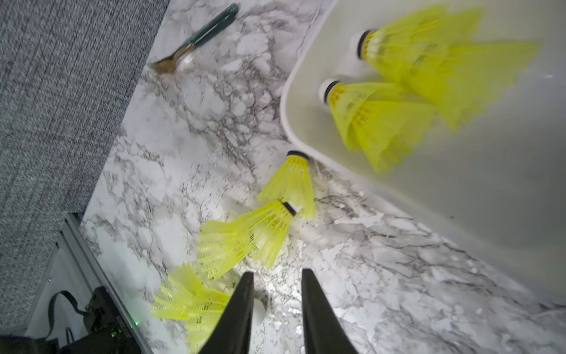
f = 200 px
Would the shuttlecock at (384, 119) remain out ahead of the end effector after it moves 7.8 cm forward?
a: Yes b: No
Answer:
a
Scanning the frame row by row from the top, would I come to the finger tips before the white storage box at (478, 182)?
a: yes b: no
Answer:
b
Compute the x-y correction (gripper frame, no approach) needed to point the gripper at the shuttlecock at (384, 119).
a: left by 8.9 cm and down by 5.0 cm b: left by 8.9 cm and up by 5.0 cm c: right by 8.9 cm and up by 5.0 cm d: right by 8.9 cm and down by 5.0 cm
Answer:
c
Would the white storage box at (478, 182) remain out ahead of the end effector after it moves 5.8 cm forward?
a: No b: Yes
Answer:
b
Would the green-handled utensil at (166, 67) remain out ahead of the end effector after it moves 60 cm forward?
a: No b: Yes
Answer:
a
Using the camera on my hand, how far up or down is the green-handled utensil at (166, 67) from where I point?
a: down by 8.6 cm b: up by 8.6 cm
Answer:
b
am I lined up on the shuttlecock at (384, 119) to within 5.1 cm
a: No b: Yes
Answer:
a
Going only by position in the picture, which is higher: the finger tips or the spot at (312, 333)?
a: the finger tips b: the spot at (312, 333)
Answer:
a
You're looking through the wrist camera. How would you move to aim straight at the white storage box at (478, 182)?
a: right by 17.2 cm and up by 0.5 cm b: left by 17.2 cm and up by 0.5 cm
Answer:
a
